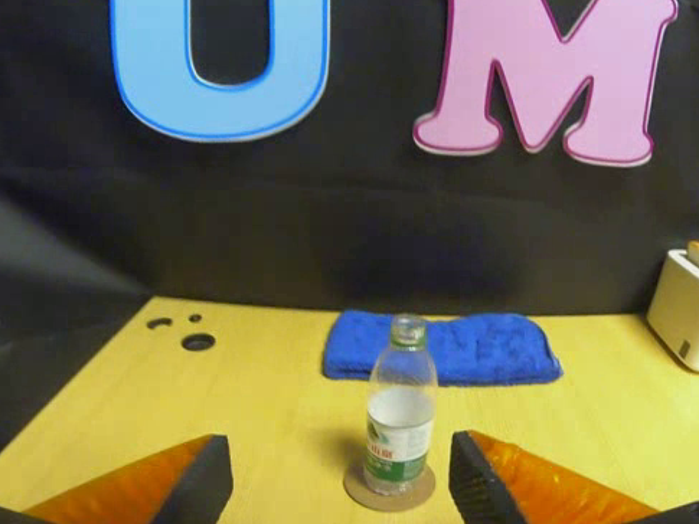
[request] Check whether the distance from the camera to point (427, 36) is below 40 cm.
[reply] no
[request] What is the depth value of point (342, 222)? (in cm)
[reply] 66.8 cm
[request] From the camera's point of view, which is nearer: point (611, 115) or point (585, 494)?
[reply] point (585, 494)
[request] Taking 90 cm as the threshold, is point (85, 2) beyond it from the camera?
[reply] no
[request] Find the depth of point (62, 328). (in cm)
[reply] 72.8 cm
